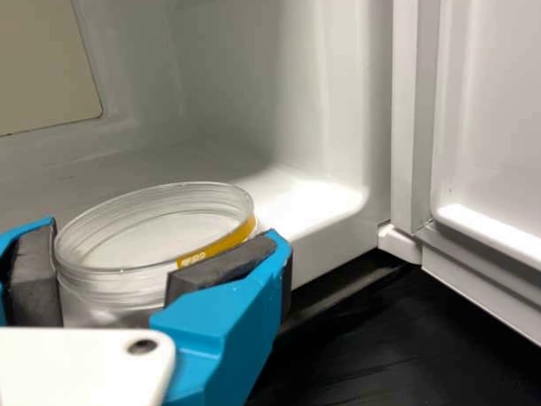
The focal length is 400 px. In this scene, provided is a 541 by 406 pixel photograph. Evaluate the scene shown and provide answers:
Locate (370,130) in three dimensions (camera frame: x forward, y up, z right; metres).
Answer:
(0.218, 0.040, 0.055)

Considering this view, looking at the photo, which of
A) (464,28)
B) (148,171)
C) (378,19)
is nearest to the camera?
(464,28)

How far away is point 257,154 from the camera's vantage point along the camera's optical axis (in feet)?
1.111

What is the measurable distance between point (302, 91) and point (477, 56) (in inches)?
4.63

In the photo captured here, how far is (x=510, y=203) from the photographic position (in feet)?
0.523

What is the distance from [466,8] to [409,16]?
0.029 meters

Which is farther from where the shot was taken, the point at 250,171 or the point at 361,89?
the point at 250,171

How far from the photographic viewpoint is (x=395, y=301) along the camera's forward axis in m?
0.258

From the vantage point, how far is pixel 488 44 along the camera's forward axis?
149mm

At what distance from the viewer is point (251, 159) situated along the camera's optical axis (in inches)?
13.40

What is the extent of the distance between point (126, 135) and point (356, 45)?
0.975 feet

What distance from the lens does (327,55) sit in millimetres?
224

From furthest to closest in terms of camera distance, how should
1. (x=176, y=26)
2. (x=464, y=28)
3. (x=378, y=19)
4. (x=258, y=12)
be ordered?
1. (x=176, y=26)
2. (x=258, y=12)
3. (x=378, y=19)
4. (x=464, y=28)

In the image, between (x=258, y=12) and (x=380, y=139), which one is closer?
(x=380, y=139)

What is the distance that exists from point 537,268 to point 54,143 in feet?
1.325

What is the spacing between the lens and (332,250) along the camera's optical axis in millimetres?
232

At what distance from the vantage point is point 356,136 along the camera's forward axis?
0.224 m

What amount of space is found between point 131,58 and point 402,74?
1.008 ft

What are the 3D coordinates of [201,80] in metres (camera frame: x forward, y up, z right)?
(0.395, 0.121, -0.068)

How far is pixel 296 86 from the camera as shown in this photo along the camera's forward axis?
26.0 cm

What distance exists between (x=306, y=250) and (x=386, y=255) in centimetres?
7.0

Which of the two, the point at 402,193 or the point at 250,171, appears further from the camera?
the point at 250,171

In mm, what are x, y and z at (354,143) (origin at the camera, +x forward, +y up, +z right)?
(227, 34, 48)
